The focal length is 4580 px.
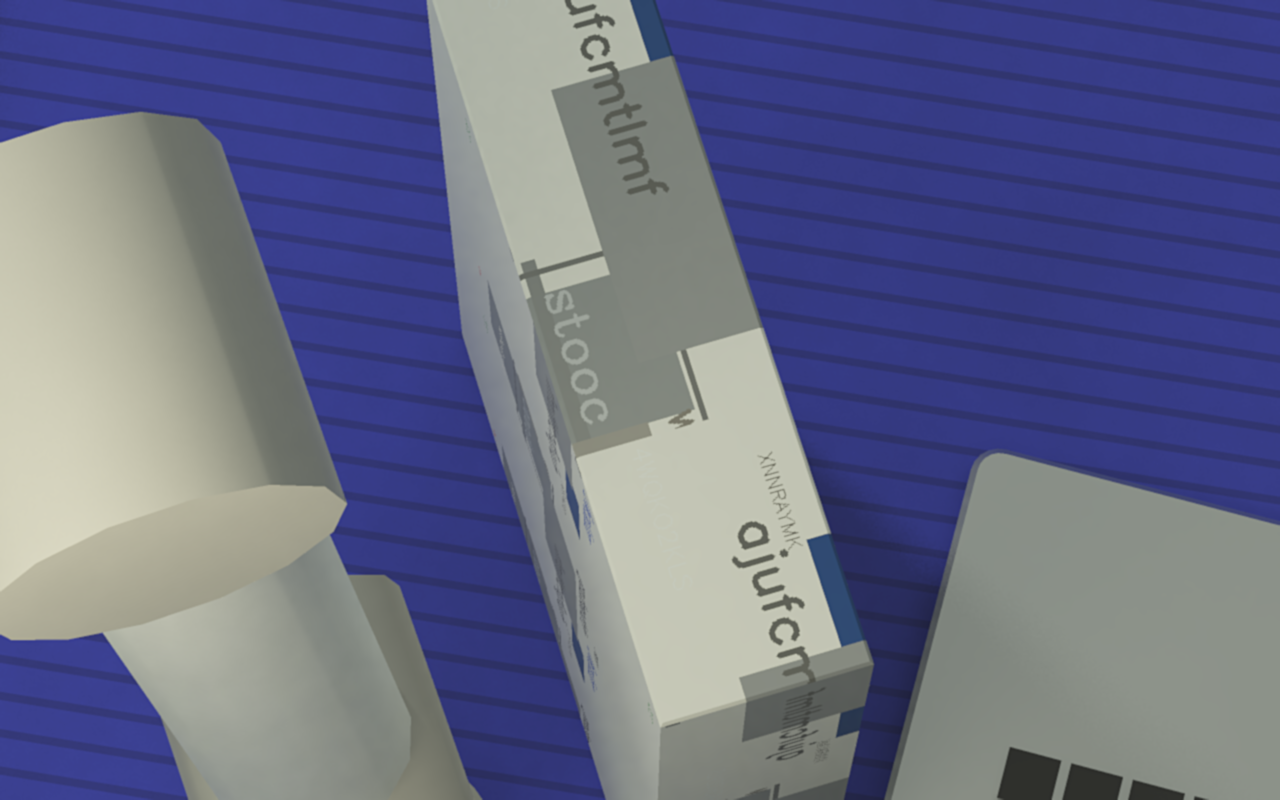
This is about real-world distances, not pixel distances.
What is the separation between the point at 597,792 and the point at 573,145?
31.1 cm

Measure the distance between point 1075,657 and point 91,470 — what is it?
62.4cm

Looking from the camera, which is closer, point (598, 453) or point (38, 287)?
point (38, 287)

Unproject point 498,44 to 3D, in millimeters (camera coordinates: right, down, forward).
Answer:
(-35, -88, 1137)

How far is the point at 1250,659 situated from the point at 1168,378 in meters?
0.096

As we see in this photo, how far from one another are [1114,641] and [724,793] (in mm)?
237

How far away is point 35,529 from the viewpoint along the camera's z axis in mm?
807

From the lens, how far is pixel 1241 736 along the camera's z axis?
1375 millimetres

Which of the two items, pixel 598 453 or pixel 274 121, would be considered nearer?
pixel 598 453

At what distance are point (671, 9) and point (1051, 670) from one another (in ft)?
0.811

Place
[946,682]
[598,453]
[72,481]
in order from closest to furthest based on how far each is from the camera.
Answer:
1. [72,481]
2. [598,453]
3. [946,682]

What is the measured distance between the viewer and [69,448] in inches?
31.77

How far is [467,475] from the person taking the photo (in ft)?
4.628

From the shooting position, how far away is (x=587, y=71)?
1135 mm

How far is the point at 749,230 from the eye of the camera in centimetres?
143.4

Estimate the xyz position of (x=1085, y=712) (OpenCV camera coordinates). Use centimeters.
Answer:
(13.4, 9.4, 137.7)

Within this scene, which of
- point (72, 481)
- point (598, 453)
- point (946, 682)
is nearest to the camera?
point (72, 481)

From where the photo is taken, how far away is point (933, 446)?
4.639 ft

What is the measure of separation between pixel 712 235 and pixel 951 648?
11.62 inches

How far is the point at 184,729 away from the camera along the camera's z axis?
1.036m

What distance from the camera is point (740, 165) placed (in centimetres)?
144.1

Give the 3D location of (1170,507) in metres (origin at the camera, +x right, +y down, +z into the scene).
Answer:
(0.162, 0.033, 1.396)
